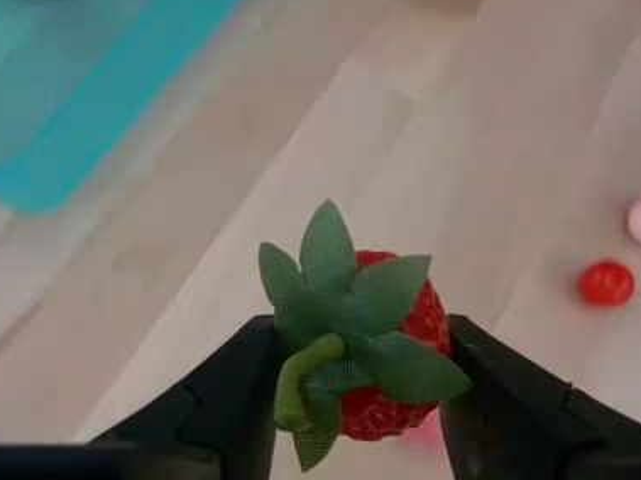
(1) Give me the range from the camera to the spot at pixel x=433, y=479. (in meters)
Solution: About 0.248 m.
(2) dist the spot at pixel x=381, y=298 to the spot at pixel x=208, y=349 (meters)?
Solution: About 0.173 m.
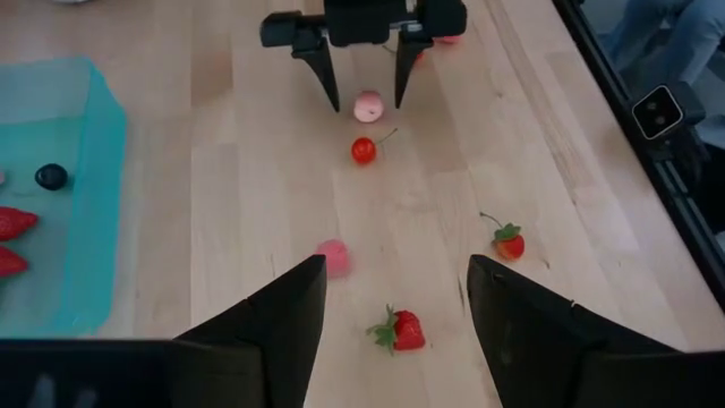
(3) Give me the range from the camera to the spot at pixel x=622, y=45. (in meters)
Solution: About 0.469 m.
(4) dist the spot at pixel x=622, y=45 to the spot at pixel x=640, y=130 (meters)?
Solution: About 0.155 m.
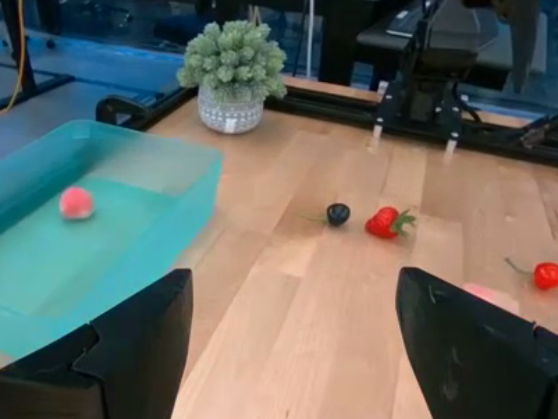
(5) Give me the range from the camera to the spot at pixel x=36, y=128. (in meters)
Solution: About 2.758 m.
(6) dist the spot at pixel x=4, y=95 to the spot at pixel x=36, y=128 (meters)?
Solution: About 0.633 m.
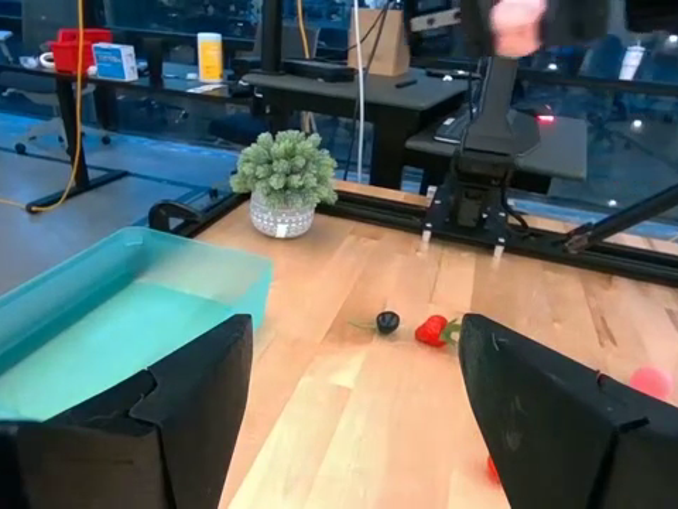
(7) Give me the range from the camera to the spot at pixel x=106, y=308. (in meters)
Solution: About 0.475 m.
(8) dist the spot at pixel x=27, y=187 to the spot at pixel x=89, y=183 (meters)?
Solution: About 0.425 m.
